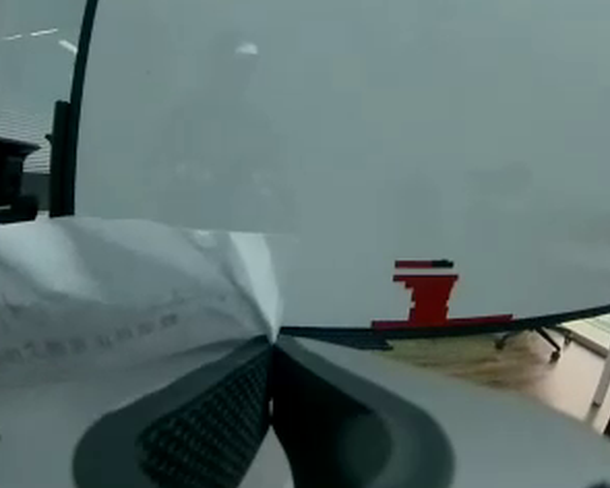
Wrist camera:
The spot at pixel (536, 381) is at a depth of one hundred sixty-nine centimetres.
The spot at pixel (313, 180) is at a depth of forty-one centimetres.
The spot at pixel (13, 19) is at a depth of ninety-five centimetres.
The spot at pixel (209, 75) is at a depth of thirty-seven centimetres.
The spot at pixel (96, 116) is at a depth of thirty-seven centimetres.
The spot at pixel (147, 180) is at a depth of thirty-nine centimetres.
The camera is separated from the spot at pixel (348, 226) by forty-three centimetres.
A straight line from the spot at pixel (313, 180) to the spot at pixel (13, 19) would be one hundred ninety-five centimetres long.
